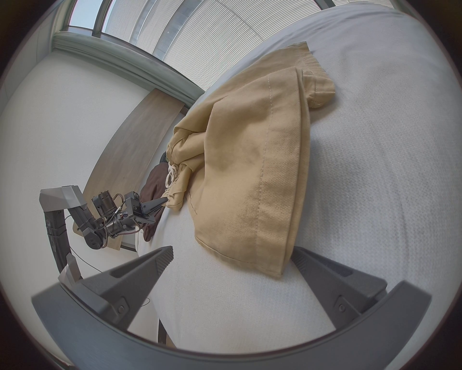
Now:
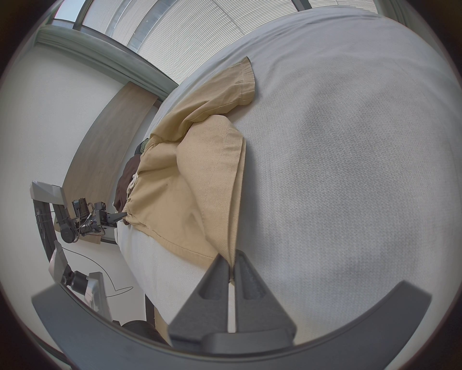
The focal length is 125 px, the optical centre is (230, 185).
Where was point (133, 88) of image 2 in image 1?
[159, 95]
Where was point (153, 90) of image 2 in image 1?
[180, 97]
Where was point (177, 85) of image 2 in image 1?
[204, 92]
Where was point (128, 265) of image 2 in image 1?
hidden
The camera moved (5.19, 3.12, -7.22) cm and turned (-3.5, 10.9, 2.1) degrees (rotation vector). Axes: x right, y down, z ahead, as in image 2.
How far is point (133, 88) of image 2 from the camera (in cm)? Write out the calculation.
Same point in image 1: (159, 95)
Lens distortion: too large to triangulate
Depth ≈ 88.1 cm
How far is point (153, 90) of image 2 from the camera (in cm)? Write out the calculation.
Same point in image 1: (180, 97)
Lens distortion: too large to triangulate
Depth ≈ 99.1 cm
